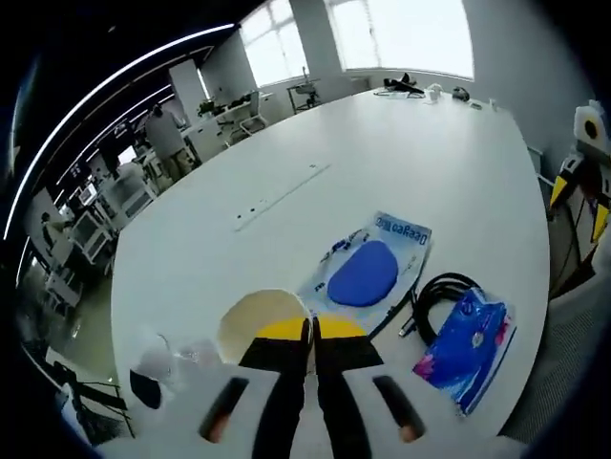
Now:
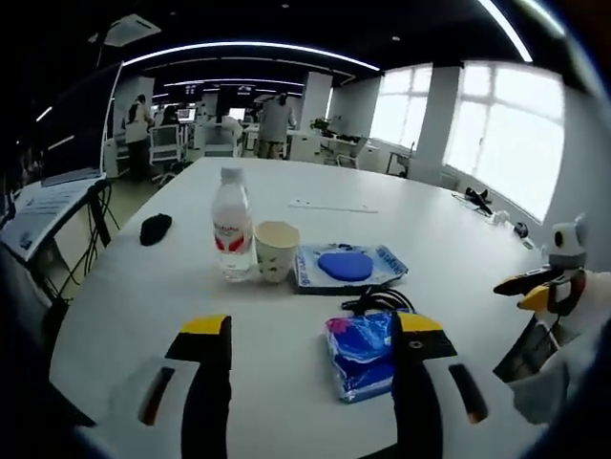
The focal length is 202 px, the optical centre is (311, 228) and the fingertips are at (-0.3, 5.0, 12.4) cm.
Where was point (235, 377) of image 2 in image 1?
out of view
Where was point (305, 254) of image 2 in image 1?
[310, 301]
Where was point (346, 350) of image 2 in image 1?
[460, 383]
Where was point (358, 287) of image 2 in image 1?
[401, 298]
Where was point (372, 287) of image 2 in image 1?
[414, 284]
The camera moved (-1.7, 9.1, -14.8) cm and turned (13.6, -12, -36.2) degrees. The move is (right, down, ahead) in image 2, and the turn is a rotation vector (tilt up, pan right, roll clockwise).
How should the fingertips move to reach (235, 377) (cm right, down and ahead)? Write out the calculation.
In image 1: out of view, so can't triangulate
Depth by eye ≈ 16.6 cm
Right of the camera ≈ -8.5 cm
Down from the camera ≈ 16.5 cm
Offset = (right, down, depth) - fingertips = (-8.5, 16.5, 16.6) - (-0.3, 5.0, 12.4) = (-8.2, 11.5, 4.2) cm
Between the fingers? no
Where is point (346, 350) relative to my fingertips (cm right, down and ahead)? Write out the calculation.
In image 1: (460, 383)
Lens distortion: too large to triangulate
Depth by eye ≈ 19.3 cm
Right of the camera ≈ 3.8 cm
Down from the camera ≈ 13.7 cm
Offset = (right, down, depth) - fingertips = (3.8, 13.7, 19.3) - (-0.3, 5.0, 12.4) = (4.1, 8.7, 6.9) cm
Between the fingers? no
